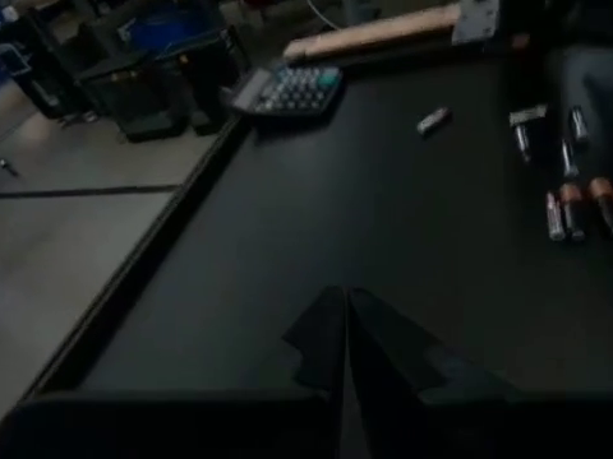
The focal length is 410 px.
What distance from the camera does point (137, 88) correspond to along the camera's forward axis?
100.74 inches

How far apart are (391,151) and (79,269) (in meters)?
1.982

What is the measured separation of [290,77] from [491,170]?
352 mm

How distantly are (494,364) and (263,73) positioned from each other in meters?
0.534

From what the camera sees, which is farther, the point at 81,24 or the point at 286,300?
the point at 81,24

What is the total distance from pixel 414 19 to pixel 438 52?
16.3 cm

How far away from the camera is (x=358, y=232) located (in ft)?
1.260

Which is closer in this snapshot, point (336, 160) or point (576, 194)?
point (576, 194)

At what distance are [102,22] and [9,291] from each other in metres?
1.971

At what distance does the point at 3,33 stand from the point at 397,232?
12.728ft

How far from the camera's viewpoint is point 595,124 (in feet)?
1.227

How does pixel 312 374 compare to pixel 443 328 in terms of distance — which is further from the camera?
pixel 443 328

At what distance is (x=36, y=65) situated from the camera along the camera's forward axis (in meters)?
3.241

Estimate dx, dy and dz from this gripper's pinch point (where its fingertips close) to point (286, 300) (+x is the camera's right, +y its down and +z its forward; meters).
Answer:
(-0.026, 0.041, 0.247)

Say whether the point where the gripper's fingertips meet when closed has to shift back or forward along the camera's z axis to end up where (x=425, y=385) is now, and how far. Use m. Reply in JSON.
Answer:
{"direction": "back", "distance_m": 0.050}

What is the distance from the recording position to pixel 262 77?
2.071ft

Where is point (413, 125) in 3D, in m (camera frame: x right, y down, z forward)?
(0.121, -0.118, 0.472)

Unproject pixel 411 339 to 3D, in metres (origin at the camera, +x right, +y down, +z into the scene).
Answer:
(0.019, 0.020, 0.074)

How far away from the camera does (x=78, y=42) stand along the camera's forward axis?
318.8 centimetres

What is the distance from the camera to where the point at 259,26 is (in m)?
3.399

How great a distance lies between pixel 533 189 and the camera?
1.137 ft

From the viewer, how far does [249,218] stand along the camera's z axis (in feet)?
1.498

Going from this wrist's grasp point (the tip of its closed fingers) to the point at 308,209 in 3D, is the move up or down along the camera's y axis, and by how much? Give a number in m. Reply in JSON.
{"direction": "up", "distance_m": 0.041}

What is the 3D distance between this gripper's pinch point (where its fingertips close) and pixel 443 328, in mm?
205

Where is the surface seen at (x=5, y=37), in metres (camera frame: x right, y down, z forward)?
(-2.270, -1.450, 3.081)

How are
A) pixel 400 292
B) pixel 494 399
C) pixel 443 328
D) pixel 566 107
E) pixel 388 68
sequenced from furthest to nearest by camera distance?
pixel 388 68 → pixel 566 107 → pixel 400 292 → pixel 443 328 → pixel 494 399

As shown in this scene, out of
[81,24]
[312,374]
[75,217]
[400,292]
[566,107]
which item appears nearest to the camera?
[312,374]
